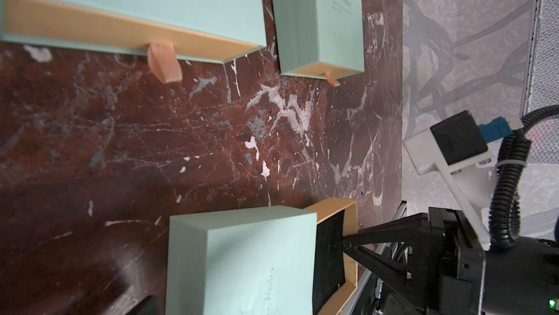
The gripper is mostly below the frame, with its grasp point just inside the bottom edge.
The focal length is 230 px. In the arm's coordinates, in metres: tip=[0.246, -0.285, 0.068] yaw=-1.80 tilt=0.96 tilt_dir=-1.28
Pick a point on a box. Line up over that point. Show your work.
Box: pixel (316, 5)
Spot straight below the gripper: (246, 294)
Error right in the image ≈ 0.067 m
Error up in the image ≈ 0.155 m
Image right, in the arm's axes = (cos(yaw), sin(yaw)) = (cos(-1.80), sin(-1.80)) = (-0.227, -0.974)
Image up, in the arm's axes = (-sin(yaw), cos(yaw)) = (0.974, -0.227)
Move = error right × image right + error up × image up = 0.067 × (-0.227, -0.974) + 0.155 × (0.974, -0.227) = (0.136, -0.100) m
New position = tip + move = (0.246, -0.285) + (0.136, -0.100) = (0.382, -0.385) m
Length of the move = √(0.136² + (-0.100)²) = 0.169 m
Lined up to begin with (within 0.02 m)? 0.169 ≥ 0.02, so no
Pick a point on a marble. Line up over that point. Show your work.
Marble: pixel (89, 150)
Spot straight below the gripper: (246, 294)
Error right in the image ≈ -0.047 m
Error up in the image ≈ 0.061 m
Image right, in the arm's axes = (cos(yaw), sin(yaw)) = (cos(-1.80), sin(-1.80)) = (-0.227, -0.974)
Image up, in the arm's axes = (-sin(yaw), cos(yaw)) = (0.974, -0.227)
Move = error right × image right + error up × image up = -0.047 × (-0.227, -0.974) + 0.061 × (0.974, -0.227) = (0.070, 0.032) m
New position = tip + move = (0.246, -0.285) + (0.070, 0.032) = (0.316, -0.253) m
Length of the move = √(0.070² + 0.032²) = 0.077 m
Lined up to begin with (within 0.02 m)? 0.077 ≥ 0.02, so no
